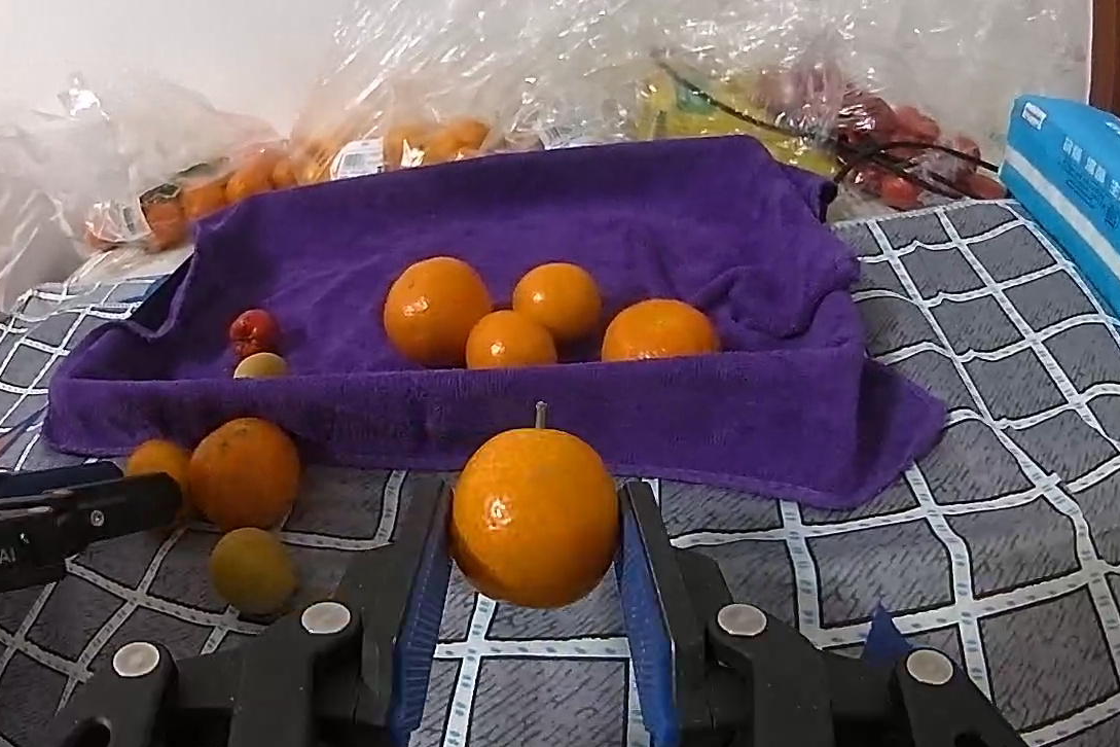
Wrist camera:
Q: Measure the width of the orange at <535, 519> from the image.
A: Approximately 2.9cm.
